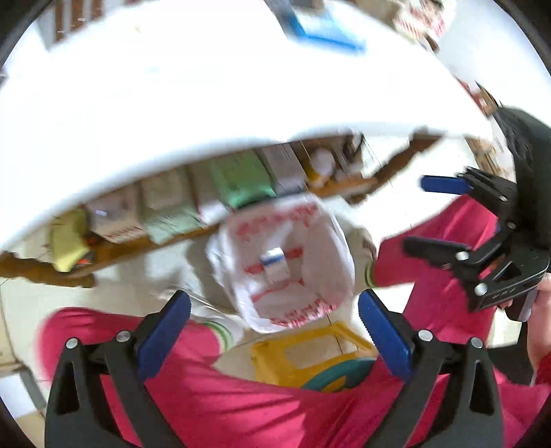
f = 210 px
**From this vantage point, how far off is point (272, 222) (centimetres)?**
44.8 centimetres

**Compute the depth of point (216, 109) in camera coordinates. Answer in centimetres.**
8.8 centimetres

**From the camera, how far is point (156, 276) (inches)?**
21.6 inches

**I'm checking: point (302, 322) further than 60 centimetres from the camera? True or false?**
false

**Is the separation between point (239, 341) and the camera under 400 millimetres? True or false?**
false

